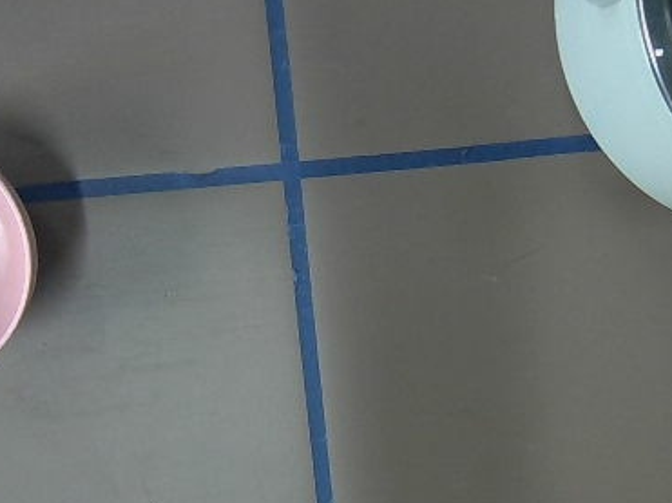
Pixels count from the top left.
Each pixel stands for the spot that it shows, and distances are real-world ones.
<question>Tell me the distance between the spot at 488,290 and the spot at 4,409.</question>
<answer>About 290 millimeters.</answer>
<question>Can you tell me whether the spot at 109,116 or the spot at 656,71 is closer to the camera?</question>
<answer>The spot at 656,71.</answer>
<question>Can you tell how far the spot at 24,26 is from the camera?</question>
<answer>About 470 millimeters.</answer>
<question>Tell me if the spot at 158,339 is beyond 380 millimeters from the camera. Write 1 for yes and 0 for no.</question>
<answer>1</answer>
